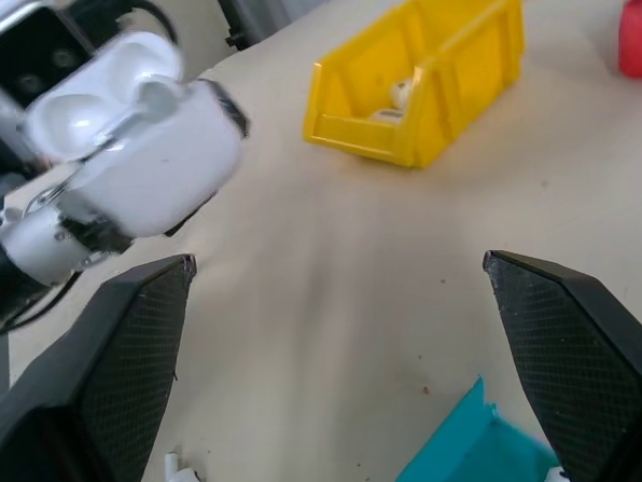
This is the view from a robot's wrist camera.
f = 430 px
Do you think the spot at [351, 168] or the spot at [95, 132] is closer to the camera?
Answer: the spot at [95, 132]
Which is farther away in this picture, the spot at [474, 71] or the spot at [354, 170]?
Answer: the spot at [354, 170]
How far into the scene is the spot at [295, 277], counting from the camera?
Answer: 30.5 centimeters
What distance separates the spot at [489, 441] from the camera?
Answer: 16.8 centimeters
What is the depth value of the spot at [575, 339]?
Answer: 6.9 centimeters
